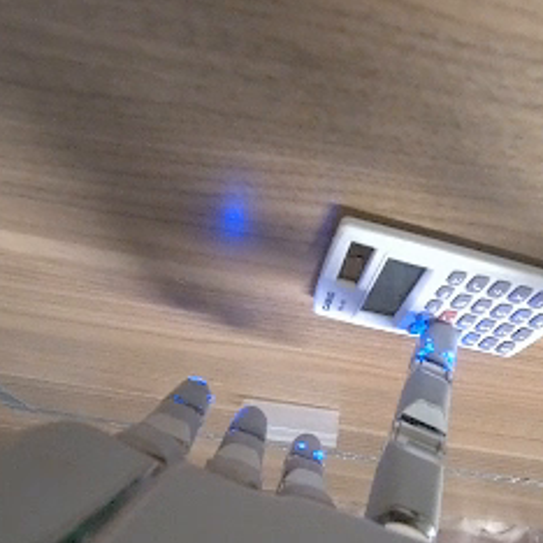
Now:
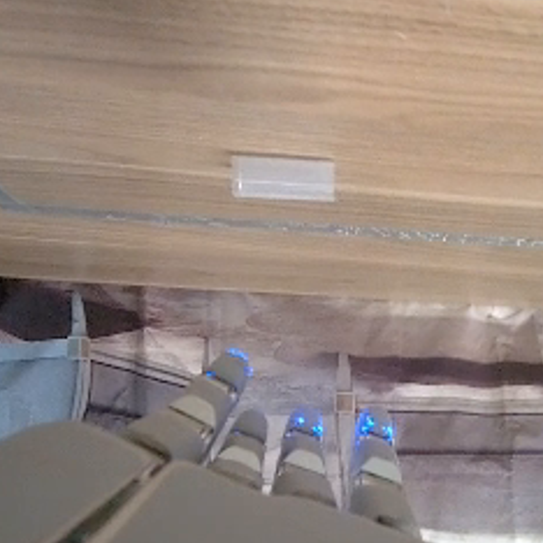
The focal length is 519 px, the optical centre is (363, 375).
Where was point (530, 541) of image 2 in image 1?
out of view
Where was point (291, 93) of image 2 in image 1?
[305, 366]
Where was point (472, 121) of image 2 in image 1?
[473, 400]
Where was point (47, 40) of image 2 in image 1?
[87, 314]
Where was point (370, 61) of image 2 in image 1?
[381, 356]
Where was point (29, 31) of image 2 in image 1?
[72, 307]
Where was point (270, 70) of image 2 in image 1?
[288, 351]
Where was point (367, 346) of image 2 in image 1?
out of view
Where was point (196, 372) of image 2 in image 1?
out of view
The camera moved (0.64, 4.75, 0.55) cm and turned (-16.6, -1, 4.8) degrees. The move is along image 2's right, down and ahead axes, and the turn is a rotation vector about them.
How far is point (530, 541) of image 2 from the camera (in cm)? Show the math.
Match in image 1: out of view, so can't triangulate
Depth: about 64.5 cm
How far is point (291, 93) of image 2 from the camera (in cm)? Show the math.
Match in image 1: (305, 366)
Lens distortion: small, but non-square pixels can throw off triangulation
Depth: about 25.0 cm
